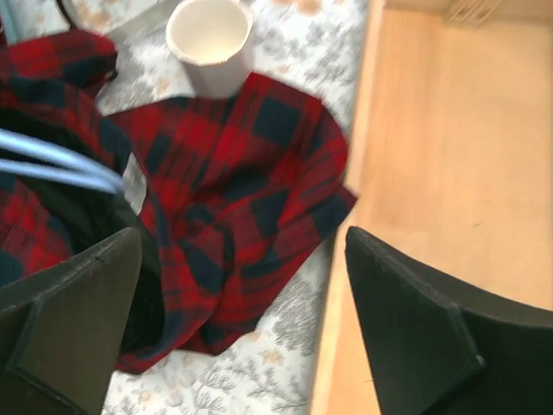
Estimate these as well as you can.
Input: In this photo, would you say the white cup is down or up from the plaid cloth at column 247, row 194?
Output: up
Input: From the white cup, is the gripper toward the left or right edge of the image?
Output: right
